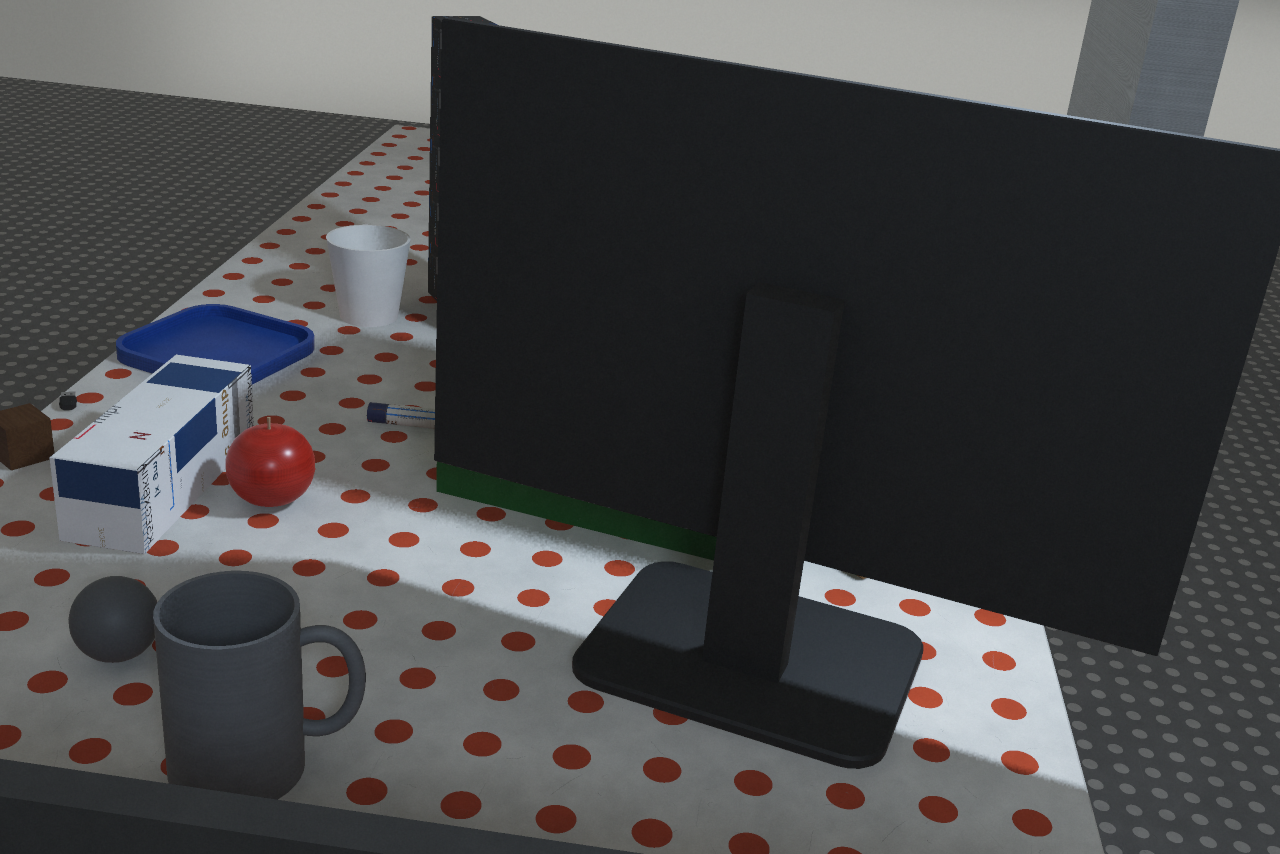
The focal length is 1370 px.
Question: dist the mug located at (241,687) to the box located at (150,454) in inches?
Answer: 12.8 inches

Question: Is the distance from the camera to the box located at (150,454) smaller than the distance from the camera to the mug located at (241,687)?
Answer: no

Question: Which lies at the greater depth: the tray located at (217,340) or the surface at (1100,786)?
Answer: the surface at (1100,786)

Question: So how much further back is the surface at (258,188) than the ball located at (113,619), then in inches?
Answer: 149.4 inches

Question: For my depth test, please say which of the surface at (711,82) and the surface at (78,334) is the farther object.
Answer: the surface at (78,334)

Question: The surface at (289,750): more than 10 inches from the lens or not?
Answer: yes

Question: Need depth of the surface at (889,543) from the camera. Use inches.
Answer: 34.8 inches

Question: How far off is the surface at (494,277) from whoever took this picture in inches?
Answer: 36.2 inches

